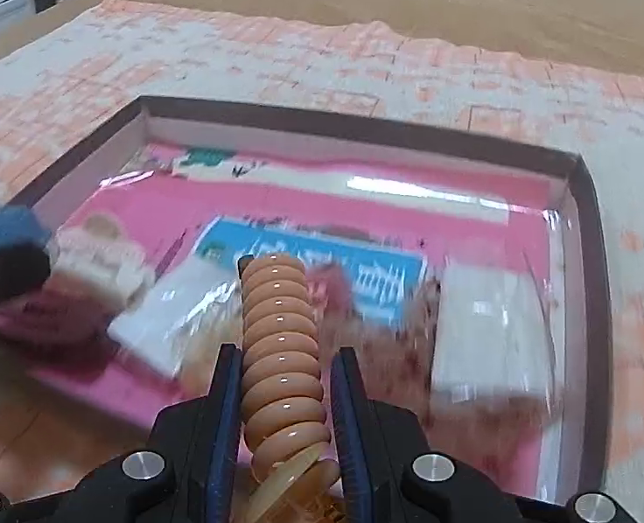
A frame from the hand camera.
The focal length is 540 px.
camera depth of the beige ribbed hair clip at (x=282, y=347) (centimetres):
12.0
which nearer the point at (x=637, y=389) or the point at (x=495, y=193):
point at (x=637, y=389)
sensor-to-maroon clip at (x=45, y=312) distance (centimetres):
22.3
